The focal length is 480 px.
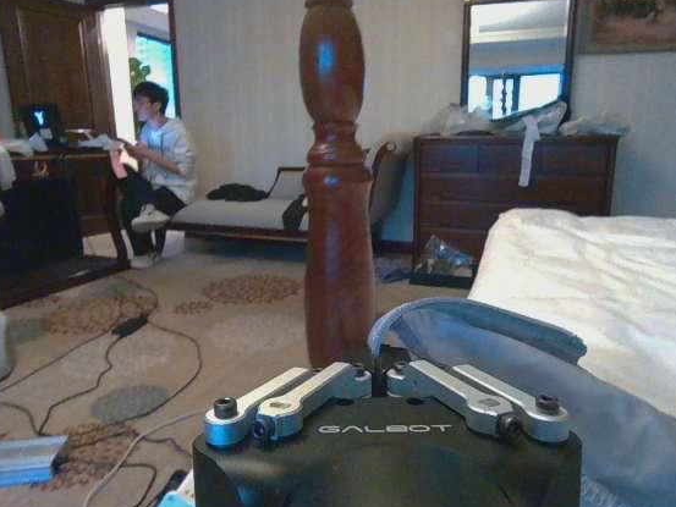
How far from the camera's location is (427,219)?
10.369 feet

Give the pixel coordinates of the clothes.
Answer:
[526,374]

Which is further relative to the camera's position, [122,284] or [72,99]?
[72,99]

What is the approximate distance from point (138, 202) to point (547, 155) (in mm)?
2592

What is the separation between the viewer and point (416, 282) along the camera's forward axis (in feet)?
9.870

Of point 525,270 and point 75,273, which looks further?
point 75,273

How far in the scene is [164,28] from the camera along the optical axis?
4.101 m

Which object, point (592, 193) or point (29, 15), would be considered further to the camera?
point (29, 15)

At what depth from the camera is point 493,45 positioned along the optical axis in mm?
3188

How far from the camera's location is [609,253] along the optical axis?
1.037 metres

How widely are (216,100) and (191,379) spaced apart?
287.3 cm

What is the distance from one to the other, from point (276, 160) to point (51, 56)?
6.786ft

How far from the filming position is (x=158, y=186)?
338.7cm

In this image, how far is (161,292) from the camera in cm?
279.6

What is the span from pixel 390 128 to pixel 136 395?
261.1 cm

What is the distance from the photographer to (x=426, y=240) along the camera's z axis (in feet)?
10.470

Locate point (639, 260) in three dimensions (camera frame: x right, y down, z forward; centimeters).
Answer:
(62.7, 1.5, 98.5)

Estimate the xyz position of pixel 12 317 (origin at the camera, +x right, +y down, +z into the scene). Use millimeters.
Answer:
(-1633, 319, 2427)
